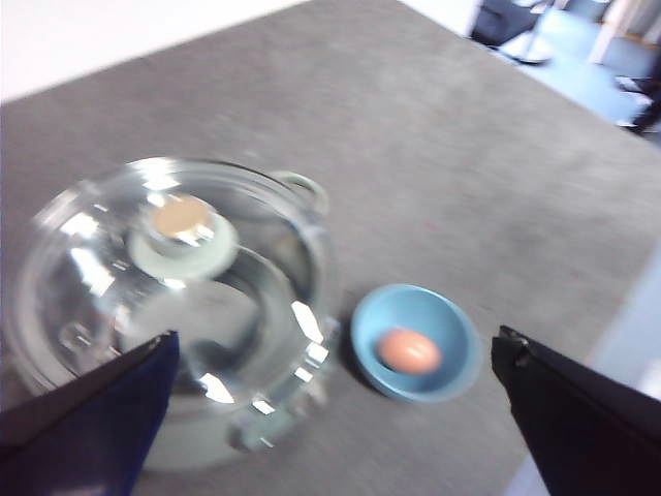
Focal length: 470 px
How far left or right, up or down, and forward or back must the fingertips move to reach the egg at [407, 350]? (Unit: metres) Right: 0.070 m; down: 0.192 m; forward: 0.294 m.
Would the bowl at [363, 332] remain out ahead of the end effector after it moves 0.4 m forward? No.
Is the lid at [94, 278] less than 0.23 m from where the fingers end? No.
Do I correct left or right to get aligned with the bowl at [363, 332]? Right.
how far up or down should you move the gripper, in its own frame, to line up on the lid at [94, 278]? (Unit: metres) Down: 0.078 m.
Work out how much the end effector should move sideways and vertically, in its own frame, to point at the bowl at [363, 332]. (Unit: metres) Right: 0.025 m; down: 0.176 m.
